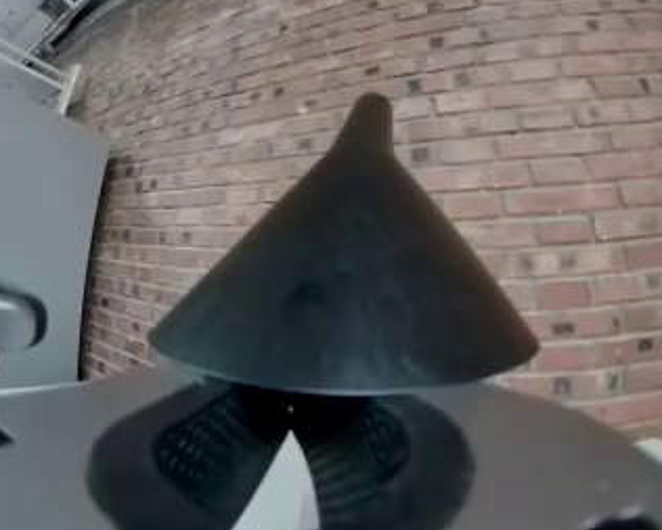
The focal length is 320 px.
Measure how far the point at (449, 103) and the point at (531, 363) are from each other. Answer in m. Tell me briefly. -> ~0.555 metres
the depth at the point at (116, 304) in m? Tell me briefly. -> 0.948 metres from the camera.
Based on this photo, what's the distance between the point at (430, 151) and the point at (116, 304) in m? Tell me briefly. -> My estimate is 1.053 metres.
